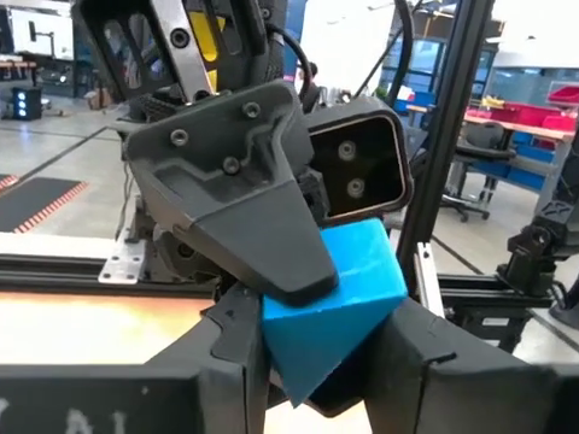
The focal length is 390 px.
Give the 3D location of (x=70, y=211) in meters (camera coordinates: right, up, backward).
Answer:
(-1.562, 0.039, -2.692)

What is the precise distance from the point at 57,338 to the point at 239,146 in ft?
1.339

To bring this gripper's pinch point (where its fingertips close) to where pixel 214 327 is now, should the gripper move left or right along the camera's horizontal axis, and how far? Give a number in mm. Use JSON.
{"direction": "left", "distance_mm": 17}

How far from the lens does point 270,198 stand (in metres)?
0.101

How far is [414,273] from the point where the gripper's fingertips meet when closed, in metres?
0.513

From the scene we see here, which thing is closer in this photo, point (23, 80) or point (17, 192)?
point (17, 192)

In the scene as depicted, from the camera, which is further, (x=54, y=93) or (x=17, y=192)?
(x=54, y=93)

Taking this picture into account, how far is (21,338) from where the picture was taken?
40.6cm

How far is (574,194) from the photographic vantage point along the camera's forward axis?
61.0 centimetres

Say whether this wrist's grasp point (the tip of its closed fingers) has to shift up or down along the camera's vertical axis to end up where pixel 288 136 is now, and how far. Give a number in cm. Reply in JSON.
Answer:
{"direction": "up", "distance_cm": 4.6}

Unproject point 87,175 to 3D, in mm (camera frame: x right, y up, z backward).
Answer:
(-1872, 386, -3509)

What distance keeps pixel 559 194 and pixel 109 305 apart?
68.4 cm

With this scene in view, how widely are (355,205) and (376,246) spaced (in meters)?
0.098

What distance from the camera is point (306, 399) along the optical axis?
89 millimetres

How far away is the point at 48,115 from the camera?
5.201m

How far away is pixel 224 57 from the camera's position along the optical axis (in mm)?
143

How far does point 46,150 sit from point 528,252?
4659 millimetres

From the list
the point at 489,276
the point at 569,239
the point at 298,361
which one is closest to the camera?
the point at 298,361

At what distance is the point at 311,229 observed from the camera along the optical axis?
9.0cm

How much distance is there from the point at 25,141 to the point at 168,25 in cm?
520.3

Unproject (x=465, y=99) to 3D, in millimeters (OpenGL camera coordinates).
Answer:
(225, 151, -515)

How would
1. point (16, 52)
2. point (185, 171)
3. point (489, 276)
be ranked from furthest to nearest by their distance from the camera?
point (16, 52), point (489, 276), point (185, 171)

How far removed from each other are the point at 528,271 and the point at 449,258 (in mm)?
2319

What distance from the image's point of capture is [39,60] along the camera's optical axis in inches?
184.84

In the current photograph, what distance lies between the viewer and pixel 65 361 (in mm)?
388

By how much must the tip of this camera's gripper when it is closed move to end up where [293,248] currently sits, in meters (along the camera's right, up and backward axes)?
(-0.003, 0.013, 0.024)

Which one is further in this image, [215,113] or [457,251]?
[457,251]
